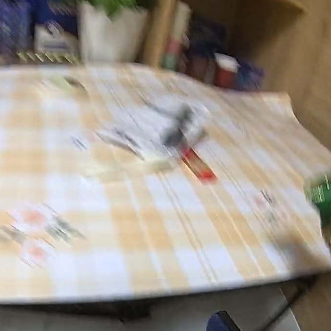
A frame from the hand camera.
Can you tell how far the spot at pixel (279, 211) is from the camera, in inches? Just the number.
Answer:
14.4
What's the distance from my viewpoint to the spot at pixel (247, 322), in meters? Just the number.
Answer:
0.783
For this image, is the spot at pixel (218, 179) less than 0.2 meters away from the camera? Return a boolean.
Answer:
false
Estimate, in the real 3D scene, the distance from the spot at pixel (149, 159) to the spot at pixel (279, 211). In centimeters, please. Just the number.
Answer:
17.9
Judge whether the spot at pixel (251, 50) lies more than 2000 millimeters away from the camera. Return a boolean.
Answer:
false
